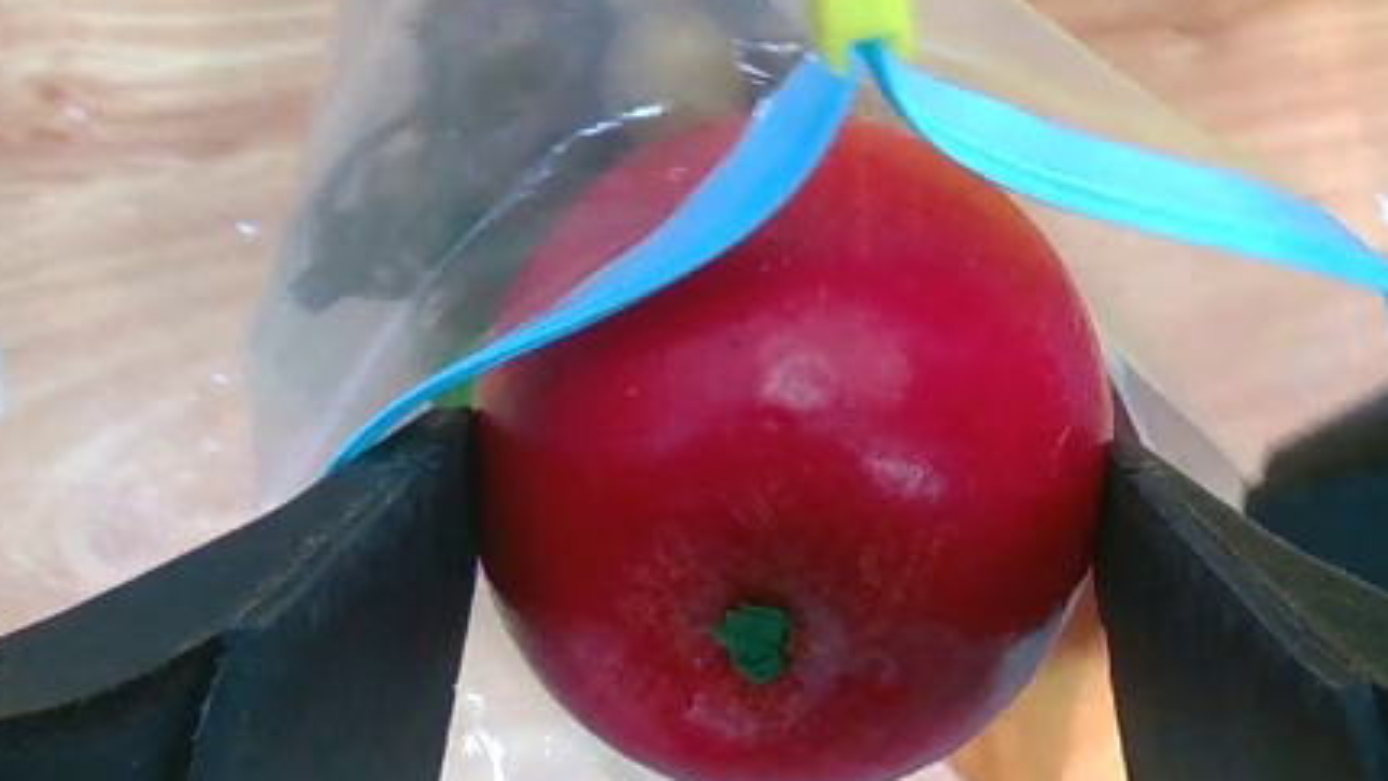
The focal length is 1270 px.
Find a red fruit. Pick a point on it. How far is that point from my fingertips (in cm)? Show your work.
Where the fingertips would meet: at (791, 465), depth ≈ 14.9 cm
Red fruit: at (795, 492), depth ≈ 12.5 cm
Forward = object depth - fingertip depth = 12.5 - 14.9 = -2.4 cm
Right of the fingertips ≈ 0.1 cm
Down from the fingertips ≈ 0.0 cm
Straight-line distance = sqrt(forward^2 + right^2 + down^2) = sqrt((-2.4)^2 + 0.1^2 + 0.0^2) = 2.4 cm
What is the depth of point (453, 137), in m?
0.350
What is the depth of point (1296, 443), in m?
0.171
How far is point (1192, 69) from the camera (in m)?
0.409
